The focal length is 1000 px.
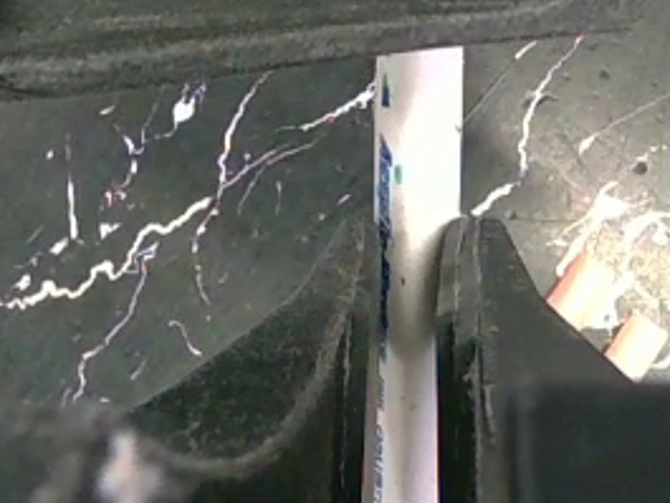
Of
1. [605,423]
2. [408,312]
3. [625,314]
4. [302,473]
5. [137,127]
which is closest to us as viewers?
[605,423]

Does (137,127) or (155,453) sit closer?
(155,453)

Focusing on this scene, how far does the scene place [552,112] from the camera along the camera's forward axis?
0.287 m

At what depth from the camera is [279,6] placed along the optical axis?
10.9 centimetres

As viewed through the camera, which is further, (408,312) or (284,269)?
(284,269)

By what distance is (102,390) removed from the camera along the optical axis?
310 mm

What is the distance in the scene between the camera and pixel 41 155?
0.316 meters

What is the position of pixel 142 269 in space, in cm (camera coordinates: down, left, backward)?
(0.4, 5.6, -30.9)

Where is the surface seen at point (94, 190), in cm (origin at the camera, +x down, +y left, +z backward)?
(-1.9, 7.1, -31.2)

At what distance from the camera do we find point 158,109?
0.309 metres

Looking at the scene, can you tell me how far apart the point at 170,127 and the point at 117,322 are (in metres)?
0.059

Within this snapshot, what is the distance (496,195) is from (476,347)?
7.90 inches

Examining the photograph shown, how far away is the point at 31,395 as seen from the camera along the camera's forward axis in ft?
1.031

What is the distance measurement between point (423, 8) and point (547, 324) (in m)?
0.040

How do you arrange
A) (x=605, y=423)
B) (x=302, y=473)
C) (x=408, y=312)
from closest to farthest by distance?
(x=605, y=423) → (x=302, y=473) → (x=408, y=312)

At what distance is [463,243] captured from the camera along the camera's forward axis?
0.416 feet

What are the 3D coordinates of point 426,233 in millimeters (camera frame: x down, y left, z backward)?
(-3, -13, -142)

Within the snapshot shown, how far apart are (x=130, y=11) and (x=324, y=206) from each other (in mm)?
195

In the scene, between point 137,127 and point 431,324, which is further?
point 137,127

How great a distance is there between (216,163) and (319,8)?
0.649ft

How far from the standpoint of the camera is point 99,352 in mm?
311

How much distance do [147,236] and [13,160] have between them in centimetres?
4.9

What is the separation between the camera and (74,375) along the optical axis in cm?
31.2
